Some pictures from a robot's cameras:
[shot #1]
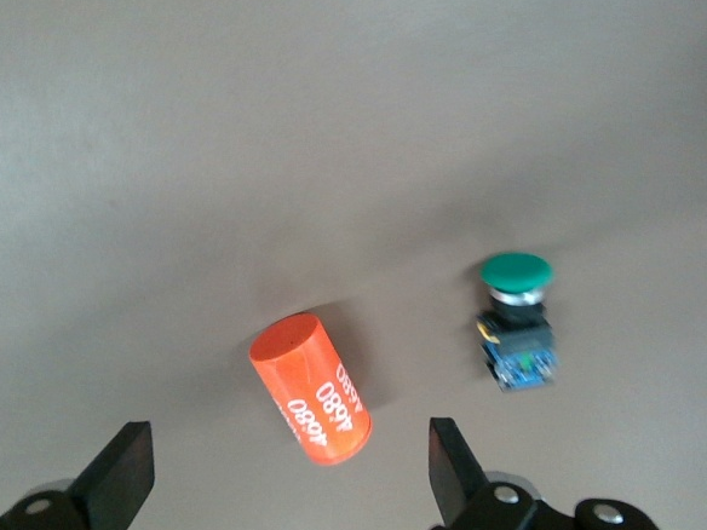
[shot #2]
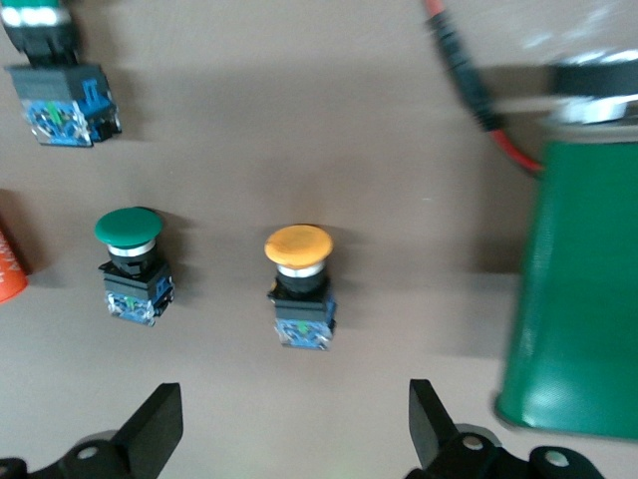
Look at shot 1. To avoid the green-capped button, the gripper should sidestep left.
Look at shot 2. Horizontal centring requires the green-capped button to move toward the right.
